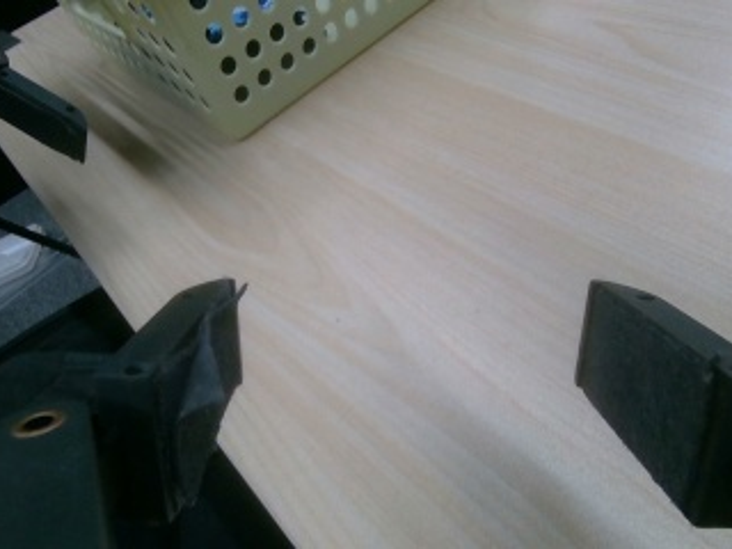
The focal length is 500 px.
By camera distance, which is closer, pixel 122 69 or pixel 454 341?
pixel 454 341

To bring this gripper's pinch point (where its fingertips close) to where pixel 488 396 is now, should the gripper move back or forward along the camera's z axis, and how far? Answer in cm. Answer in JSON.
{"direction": "forward", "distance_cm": 3.9}

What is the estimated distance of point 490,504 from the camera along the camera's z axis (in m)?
0.13

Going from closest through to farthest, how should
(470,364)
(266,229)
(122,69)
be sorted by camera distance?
(470,364)
(266,229)
(122,69)

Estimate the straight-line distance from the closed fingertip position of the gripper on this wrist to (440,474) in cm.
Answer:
6.0

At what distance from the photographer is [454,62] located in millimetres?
257

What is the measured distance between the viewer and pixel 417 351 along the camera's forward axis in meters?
0.17

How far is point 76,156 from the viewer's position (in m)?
0.22

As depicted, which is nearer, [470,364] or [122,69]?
[470,364]

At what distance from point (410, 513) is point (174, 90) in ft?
0.80

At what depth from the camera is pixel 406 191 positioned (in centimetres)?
21.1

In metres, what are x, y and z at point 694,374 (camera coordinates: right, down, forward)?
(0.046, 0.014, 0.069)

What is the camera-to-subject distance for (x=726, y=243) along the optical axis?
6.42 inches

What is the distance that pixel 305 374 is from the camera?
17.0cm

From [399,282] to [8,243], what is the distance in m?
1.44

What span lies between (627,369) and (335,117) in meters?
0.20

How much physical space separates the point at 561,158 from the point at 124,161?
226 mm

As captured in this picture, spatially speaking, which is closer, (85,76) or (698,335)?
(698,335)

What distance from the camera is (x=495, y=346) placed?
16.0cm

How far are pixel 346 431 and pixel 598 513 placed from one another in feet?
0.24

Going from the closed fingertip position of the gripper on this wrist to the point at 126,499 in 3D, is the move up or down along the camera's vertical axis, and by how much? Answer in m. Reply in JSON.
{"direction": "down", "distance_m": 0.024}

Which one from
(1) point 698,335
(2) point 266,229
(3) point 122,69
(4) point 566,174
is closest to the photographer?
(1) point 698,335

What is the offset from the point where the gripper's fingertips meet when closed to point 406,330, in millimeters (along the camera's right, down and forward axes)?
(6, 13, 59)

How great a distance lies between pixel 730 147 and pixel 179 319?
0.20m

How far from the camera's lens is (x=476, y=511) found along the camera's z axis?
0.13 m

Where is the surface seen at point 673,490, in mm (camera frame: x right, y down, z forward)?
(45, 32, 72)

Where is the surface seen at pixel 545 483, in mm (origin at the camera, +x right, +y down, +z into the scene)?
(48, 56, 134)
